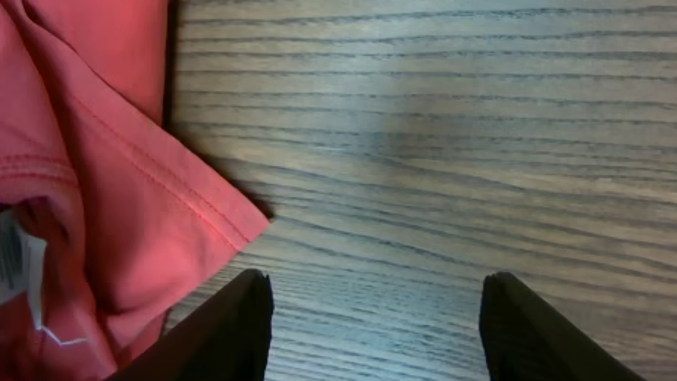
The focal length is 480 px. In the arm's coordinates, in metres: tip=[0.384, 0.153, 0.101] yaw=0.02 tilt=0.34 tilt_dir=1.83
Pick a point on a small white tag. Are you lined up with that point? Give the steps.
Small white tag: pixel (5, 253)
Where the gripper would land: (397, 178)
Gap right in the image ≈ -0.139 m
Gap up in the image ≈ -0.020 m
Image right, in the arm's axes = (cos(yaw), sin(yaw)) = (cos(0.02), sin(0.02)) = (1.000, 0.020)
Image up, in the arm's axes = (-sin(yaw), cos(yaw)) = (-0.020, 1.000)
Move = gap right · image right + gap up · image up = -0.139 · (1.000, 0.020) + (-0.020) · (-0.020, 1.000) = (-0.139, -0.023) m
New position = tip + move = (0.384, 0.153) + (-0.139, -0.023) = (0.245, 0.130) m
Distance to move = √((-0.139)² + (-0.023)²) = 0.141 m
Lined up (within 0.02 m)? 0.141 ≥ 0.02, so no
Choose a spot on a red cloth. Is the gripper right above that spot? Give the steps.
Red cloth: pixel (37, 28)
Where the gripper would land: (397, 178)
Gap right in the image ≈ -0.136 m
Gap up in the image ≈ 0.062 m
Image right, in the arm's axes = (cos(yaw), sin(yaw)) = (cos(0.02), sin(0.02)) = (1.000, 0.020)
Image up, in the arm's axes = (-sin(yaw), cos(yaw)) = (-0.020, 1.000)
Move = gap right · image right + gap up · image up = -0.136 · (1.000, 0.020) + 0.062 · (-0.020, 1.000) = (-0.137, 0.059) m
New position = tip + move = (0.384, 0.153) + (-0.137, 0.059) = (0.247, 0.212) m
Distance to move = √((-0.137)² + 0.059²) = 0.149 m
Lined up (within 0.02 m)? 0.149 ≥ 0.02, so no
